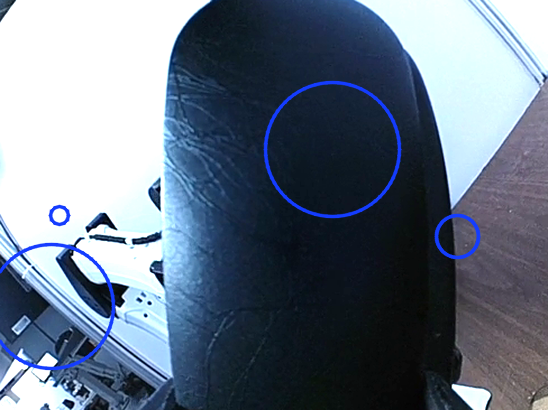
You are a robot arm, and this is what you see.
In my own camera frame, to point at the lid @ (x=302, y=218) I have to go up.
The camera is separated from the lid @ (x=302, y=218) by 8cm.
